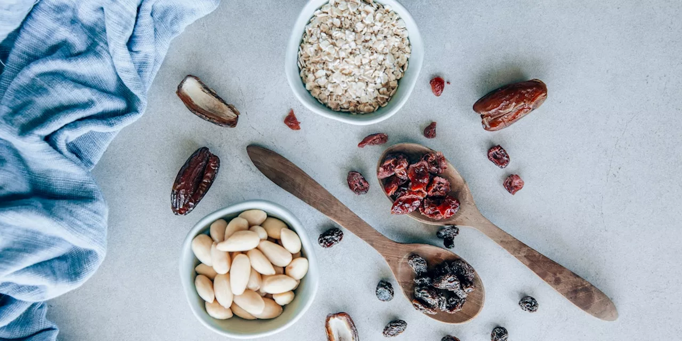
the blanched almond at column 240, row 241 measured width = 11 millimeters
the pitted date at column 194, row 180 - width = 20 millimeters
camera depth of the dried fruit at column 510, row 104 = 283 millimeters
the dried fruit at column 510, row 104 / the wooden spoon at column 507, row 241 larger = the wooden spoon
the dried fruit at column 510, row 104 aperture needed = 22 millimeters
length (the blanched almond at column 240, row 241) = 23 millimeters
measured depth of the wooden spoon at column 507, row 241 = 300 millimeters
